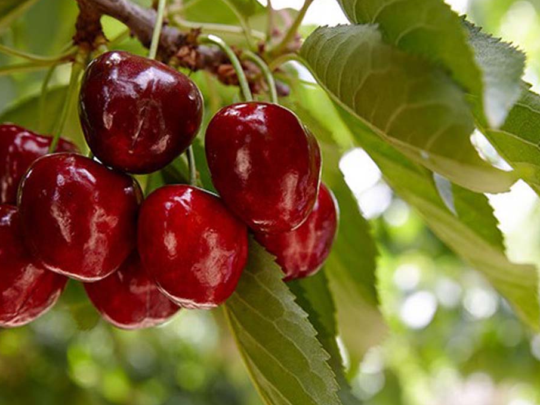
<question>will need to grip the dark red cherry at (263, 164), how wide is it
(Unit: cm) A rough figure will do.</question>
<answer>3</answer>
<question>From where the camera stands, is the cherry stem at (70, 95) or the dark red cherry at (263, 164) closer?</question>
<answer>dark red cherry</answer>
